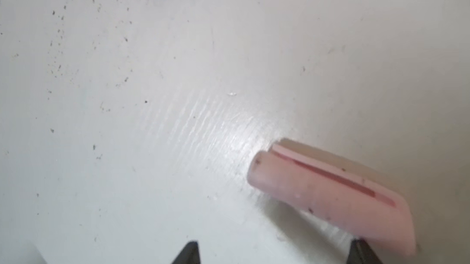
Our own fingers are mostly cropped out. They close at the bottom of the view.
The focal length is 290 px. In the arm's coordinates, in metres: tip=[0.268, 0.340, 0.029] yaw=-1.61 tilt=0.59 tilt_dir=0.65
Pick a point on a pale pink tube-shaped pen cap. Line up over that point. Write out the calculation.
Pale pink tube-shaped pen cap: at (324, 191)
Where the gripper would land: (292, 229)
Gap right in the image ≈ 0.014 m
Gap up in the image ≈ 0.020 m
Image right, in the arm's axes = (cos(yaw), sin(yaw)) = (cos(-1.61), sin(-1.61)) = (-0.039, -0.999)
Image up, in the arm's axes = (-sin(yaw), cos(yaw)) = (0.999, -0.039)
Move = gap right · image right + gap up · image up = 0.014 · (-0.039, -0.999) + 0.020 · (0.999, -0.039) = (0.019, -0.015) m
Goal = tip + move = (0.268, 0.340) + (0.019, -0.015) = (0.287, 0.325) m
Length of the move = √(0.019² + (-0.015)²) = 0.024 m
Lined up to begin with (within 0.02 m)? 0.024 ≥ 0.02, so no
